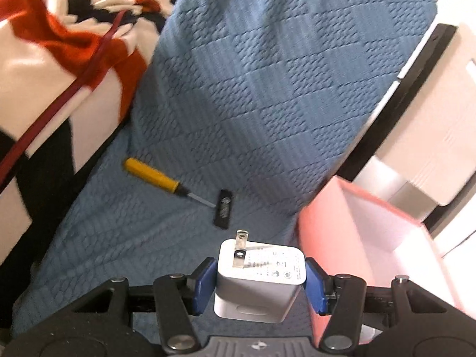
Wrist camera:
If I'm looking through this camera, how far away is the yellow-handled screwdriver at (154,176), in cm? That's 39.6 cm.
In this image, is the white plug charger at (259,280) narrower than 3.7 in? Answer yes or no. yes
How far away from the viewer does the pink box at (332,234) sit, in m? About 0.408 m.
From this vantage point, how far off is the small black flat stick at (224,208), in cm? Depth: 43.7 cm.
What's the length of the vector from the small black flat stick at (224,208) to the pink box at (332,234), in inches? Approximately 7.1 in.
